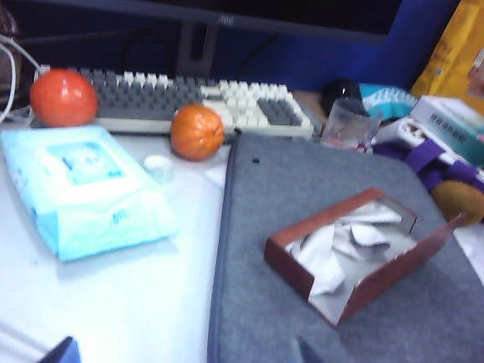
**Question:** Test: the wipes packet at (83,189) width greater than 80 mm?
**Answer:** Yes.

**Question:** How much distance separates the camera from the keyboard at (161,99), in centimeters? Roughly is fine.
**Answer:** ~60 cm.

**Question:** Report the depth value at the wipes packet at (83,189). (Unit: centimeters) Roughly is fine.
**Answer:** ~38 cm.

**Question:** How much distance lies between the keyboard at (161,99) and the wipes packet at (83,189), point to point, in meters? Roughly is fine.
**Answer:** ~0.27 m.

